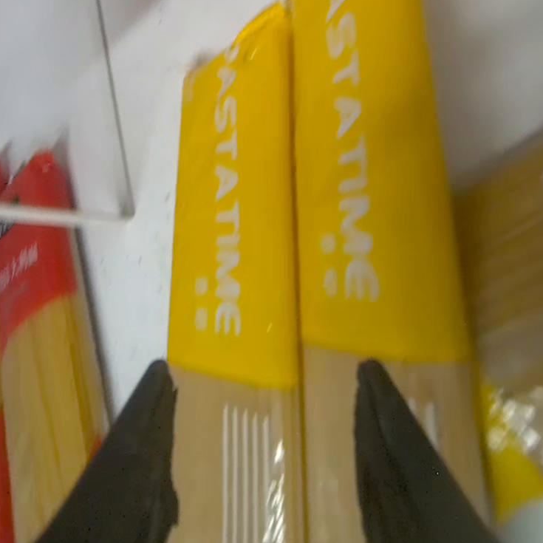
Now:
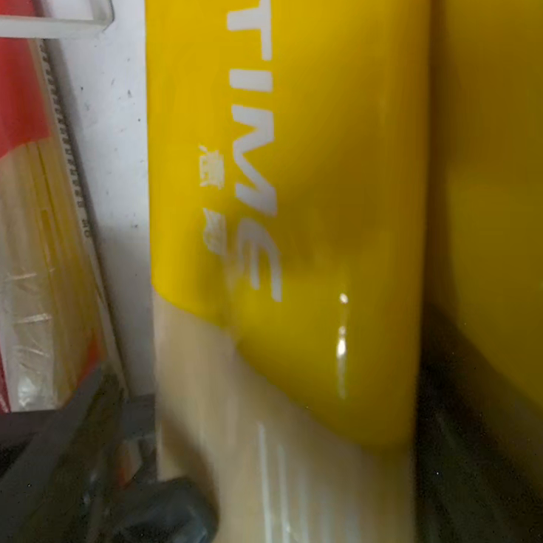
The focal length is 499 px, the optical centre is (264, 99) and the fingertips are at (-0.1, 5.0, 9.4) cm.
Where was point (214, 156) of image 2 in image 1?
[204, 280]
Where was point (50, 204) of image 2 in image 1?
[76, 338]
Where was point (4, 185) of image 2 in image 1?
[39, 327]
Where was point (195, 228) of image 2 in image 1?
[191, 319]
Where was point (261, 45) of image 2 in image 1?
[234, 227]
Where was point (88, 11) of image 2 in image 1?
[116, 210]
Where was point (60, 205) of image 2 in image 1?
[82, 339]
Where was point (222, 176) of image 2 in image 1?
[207, 289]
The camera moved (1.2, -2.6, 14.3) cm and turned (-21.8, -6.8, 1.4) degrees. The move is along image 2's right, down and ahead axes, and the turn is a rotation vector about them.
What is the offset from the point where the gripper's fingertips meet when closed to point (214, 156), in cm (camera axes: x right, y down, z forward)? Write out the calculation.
In image 1: (204, 280)
Lens distortion: small, but non-square pixels can throw off triangulation
Estimated depth ≈ 9.7 cm
Right of the camera = (x − centre x) × depth ÷ focal length = (214 − 264) × 9.7 ÷ 499 = -1.0 cm
Down from the camera = (y − centre y) × depth ÷ focal length = (156 − 99) × 9.7 ÷ 499 = 1.1 cm
Offset = (right, down, depth) − fingertips = (-1.0, 1.1, 9.7) − (-0.1, 5.0, 9.4) = (-0.9, -3.9, 0.3) cm
Between the fingers? no
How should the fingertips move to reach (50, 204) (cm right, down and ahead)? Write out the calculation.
In image 1: (76, 338)
Lens distortion: small
With the camera's turn undone = (76, 338) rotated by (21.8, 6.8, -1.4) degrees = (159, 131)
Disparity in x = 159 − 50 = 109 px
Pixels from centre = 159 − 264 = -105 px
Depth = (focal length × move right − pixels from centre × move ahead) ÷ disparity = (499 × 1.2 − (-105) × 14.3) ÷ 109 = (598.8 − (-1501.5)) ÷ 109 = 2100.3 ÷ 109 = 19.3 cm
Right of the camera ≈ -8.3 cm
Down from the camera ≈ 3.8 cm
Offset = (right, down, depth) − fingertips = (-8.3, 3.8, 19.3) − (-0.1, 5.0, 9.4) = (-8.2, -1.2, 9.9) cm
Between the fingers? no
